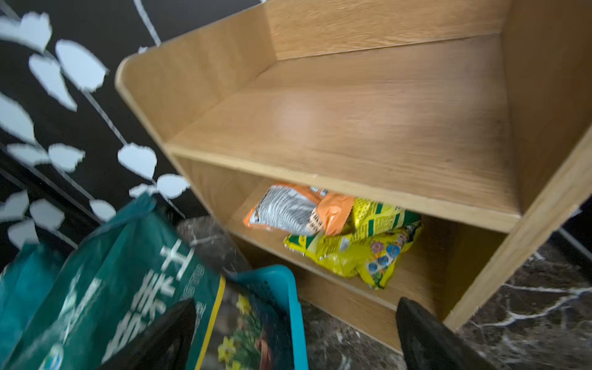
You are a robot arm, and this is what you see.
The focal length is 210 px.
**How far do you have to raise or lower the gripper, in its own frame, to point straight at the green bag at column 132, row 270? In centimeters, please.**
down by 5.5

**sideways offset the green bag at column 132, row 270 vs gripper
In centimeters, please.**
left by 14.5

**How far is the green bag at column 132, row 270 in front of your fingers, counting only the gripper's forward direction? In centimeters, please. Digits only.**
7.3

